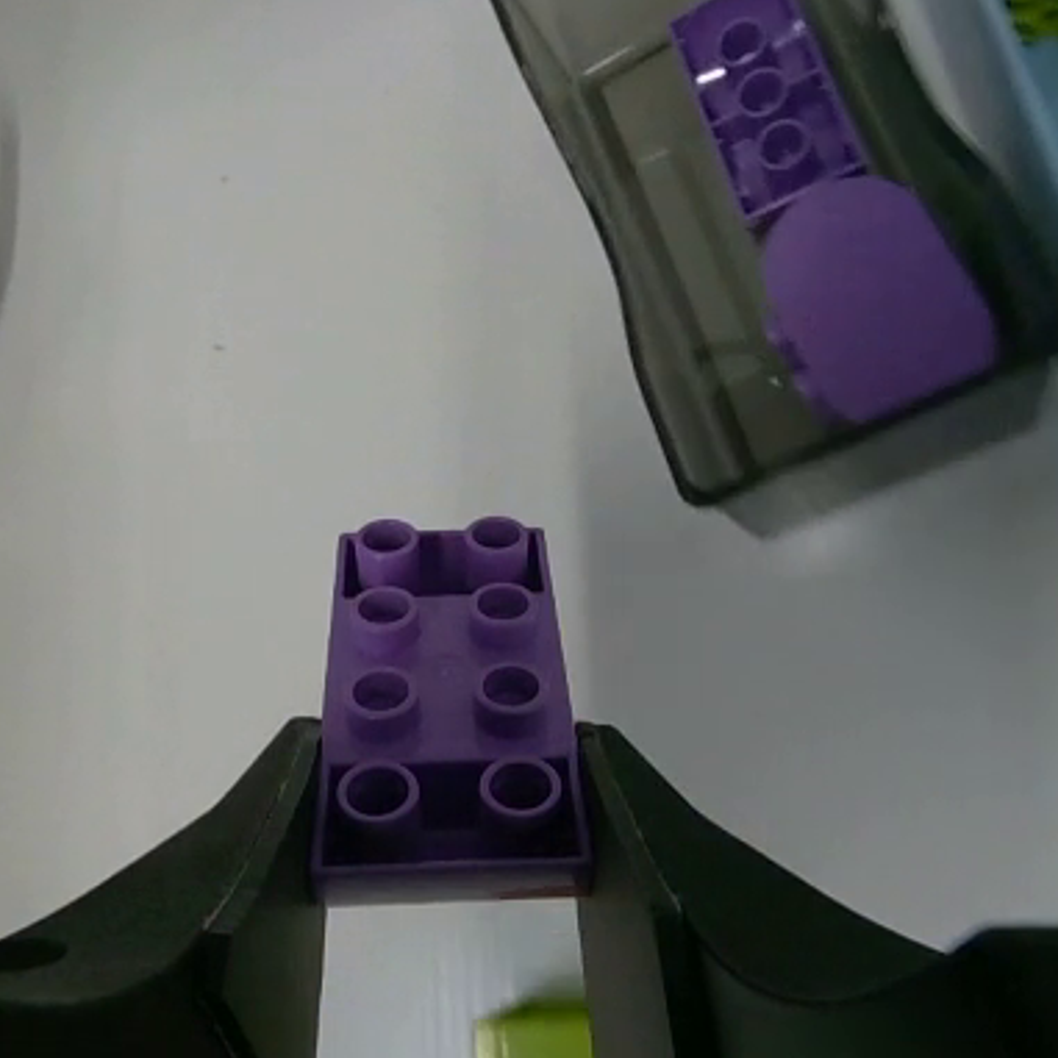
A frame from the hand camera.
Claim one: the purple lego @ column 445, row 742 sits left of the purple block @ column 878, row 317. Claim two: the purple lego @ column 445, row 742 sits right of the purple block @ column 878, row 317. Which claim is false, the first claim or the second claim? -> the second claim
The purple block @ column 878, row 317 is not as close as the purple lego @ column 445, row 742 to which side edge of the photo, right or left? -> left
Pulled directly away from the camera, would the lime green block @ column 531, row 1048 lead the way ahead of the purple lego @ column 445, row 742? -> yes
Pulled directly away from the camera, would the purple lego @ column 445, row 742 lead the way ahead of the lime green block @ column 531, row 1048? -> no
